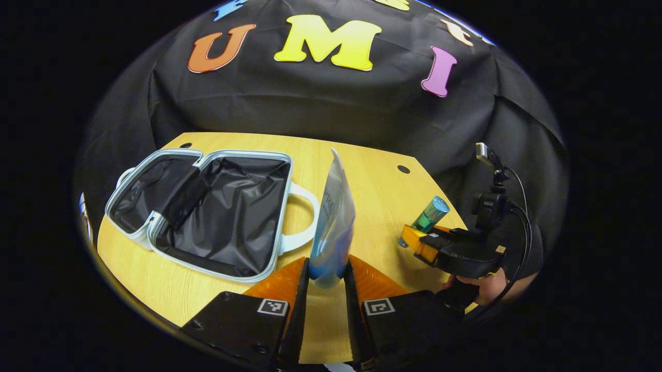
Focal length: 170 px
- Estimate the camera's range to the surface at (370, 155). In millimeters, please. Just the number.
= 606
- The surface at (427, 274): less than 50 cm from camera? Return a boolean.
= true
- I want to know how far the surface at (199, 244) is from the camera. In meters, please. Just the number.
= 0.200
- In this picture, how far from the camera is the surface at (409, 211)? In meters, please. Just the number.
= 0.399
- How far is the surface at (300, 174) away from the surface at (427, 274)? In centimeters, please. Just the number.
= 41.4
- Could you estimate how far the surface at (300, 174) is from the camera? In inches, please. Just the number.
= 17.3
